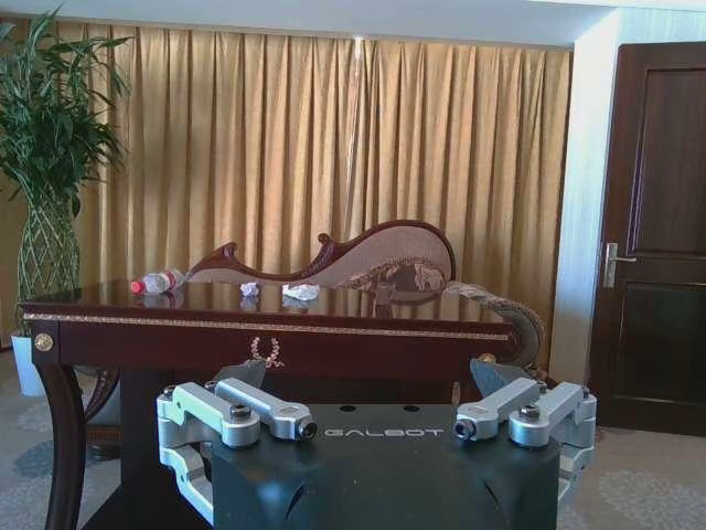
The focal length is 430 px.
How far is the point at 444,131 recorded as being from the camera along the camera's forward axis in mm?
3152

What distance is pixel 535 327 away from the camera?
70.60 inches

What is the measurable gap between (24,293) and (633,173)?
3.345 meters

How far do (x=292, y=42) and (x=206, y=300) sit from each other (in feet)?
8.339

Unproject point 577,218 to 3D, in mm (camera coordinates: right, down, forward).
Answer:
(1377, -294, 2594)

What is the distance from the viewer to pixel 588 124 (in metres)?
2.512

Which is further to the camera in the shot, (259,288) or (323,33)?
(323,33)

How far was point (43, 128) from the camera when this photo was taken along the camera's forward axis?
2.286 meters

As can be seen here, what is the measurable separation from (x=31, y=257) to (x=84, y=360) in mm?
1768

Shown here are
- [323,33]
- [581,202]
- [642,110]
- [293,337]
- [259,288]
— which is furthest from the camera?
[323,33]

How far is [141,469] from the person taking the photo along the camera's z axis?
1440 mm

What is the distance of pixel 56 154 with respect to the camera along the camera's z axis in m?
2.335

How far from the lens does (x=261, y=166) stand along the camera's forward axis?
3.118m

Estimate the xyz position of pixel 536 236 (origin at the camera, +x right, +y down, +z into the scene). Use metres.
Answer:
(1.405, -0.224, 3.230)

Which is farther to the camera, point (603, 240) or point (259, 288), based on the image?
point (603, 240)

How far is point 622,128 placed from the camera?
2234 millimetres

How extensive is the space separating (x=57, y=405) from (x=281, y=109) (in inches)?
97.70

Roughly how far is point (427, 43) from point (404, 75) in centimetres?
28.0

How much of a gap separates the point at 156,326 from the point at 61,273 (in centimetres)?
194.0

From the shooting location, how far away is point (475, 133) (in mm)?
3166

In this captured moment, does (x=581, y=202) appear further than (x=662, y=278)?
Yes

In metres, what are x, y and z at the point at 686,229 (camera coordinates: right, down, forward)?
(1.728, -0.192, 2.196)

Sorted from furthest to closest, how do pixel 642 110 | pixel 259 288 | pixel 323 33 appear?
pixel 323 33 > pixel 642 110 > pixel 259 288
